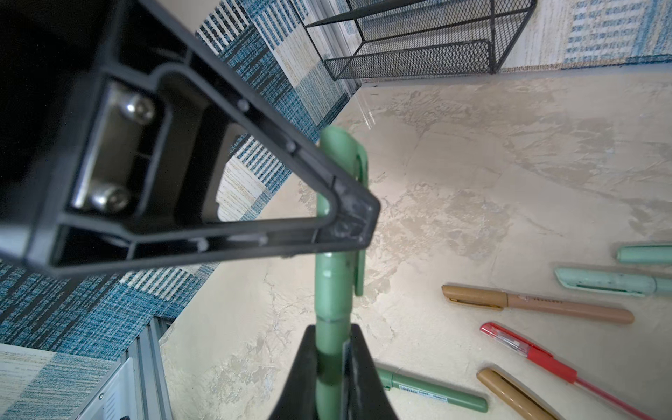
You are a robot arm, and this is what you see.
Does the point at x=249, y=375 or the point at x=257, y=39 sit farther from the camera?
the point at x=257, y=39
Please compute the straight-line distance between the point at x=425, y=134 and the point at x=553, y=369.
13.0 inches
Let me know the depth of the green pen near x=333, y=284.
3.0 inches
